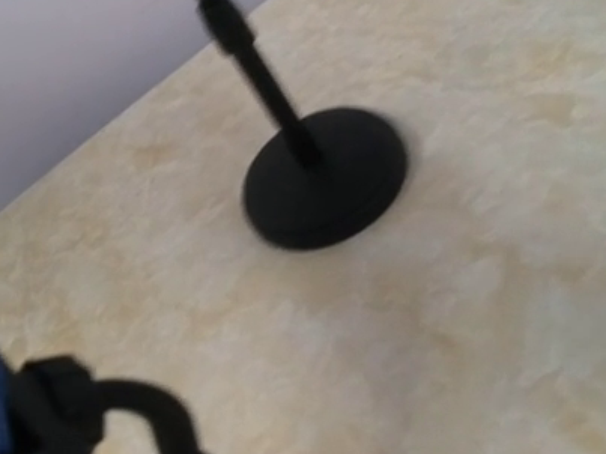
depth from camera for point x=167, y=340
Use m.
Roughly 0.470 meters.
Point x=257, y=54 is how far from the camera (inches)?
16.6 inches.
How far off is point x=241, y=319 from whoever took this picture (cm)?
Approximately 45.5 centimeters.
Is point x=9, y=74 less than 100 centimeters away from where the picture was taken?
Yes.
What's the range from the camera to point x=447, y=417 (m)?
Point x=447, y=417 sits about 0.357 meters away.
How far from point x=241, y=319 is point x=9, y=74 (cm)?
Best guess: 36.2 centimeters.
